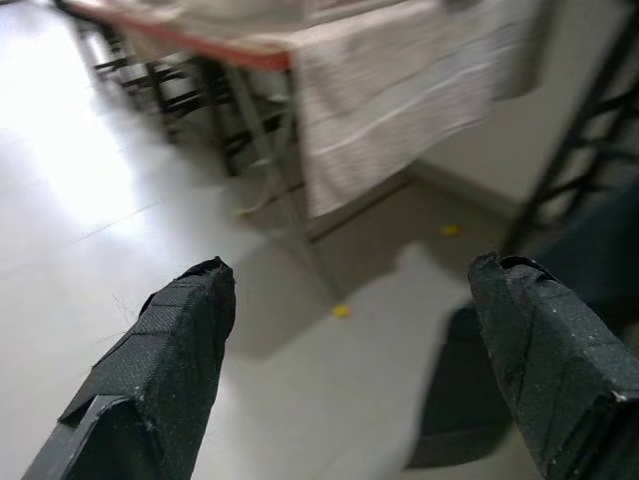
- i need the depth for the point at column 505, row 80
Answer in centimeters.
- Its depth is about 77.8 cm.
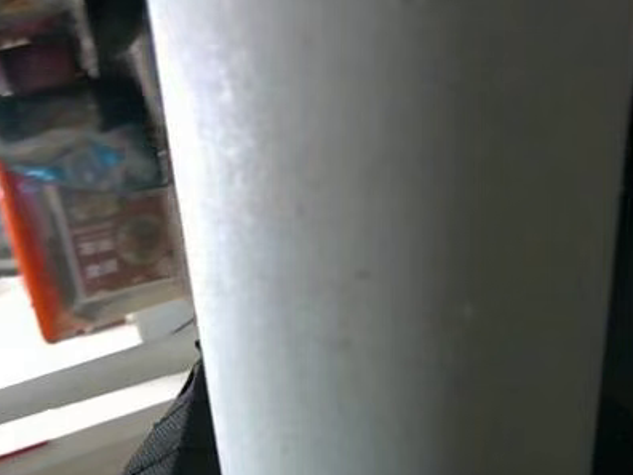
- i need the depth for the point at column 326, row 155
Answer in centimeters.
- Its depth is about 5.0 cm.
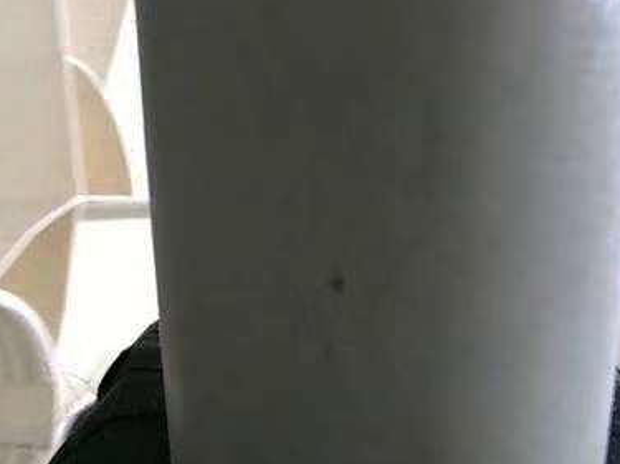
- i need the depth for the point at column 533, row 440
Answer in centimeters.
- Its depth is about 5.3 cm.
